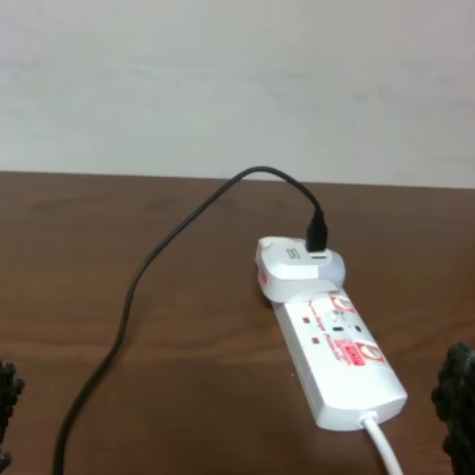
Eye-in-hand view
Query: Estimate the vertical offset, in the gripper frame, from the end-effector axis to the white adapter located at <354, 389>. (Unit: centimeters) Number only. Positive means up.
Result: -13.9
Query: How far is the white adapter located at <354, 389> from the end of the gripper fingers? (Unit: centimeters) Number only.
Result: 21.9
